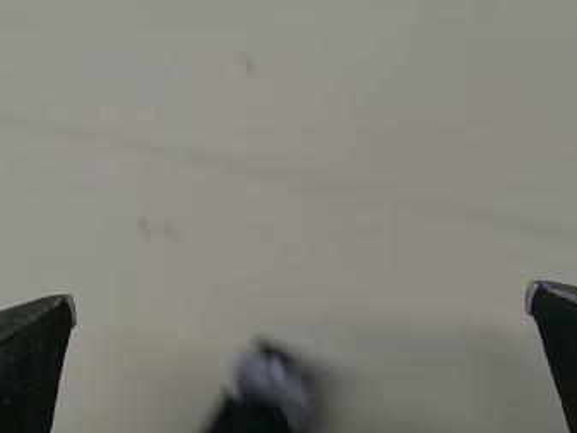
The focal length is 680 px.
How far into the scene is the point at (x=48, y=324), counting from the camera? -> 9.0cm
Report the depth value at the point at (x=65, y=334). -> 9.8cm
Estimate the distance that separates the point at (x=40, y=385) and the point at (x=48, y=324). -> 0.9cm
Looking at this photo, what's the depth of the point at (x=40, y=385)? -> 8.7cm
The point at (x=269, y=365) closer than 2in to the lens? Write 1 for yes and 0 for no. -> 0
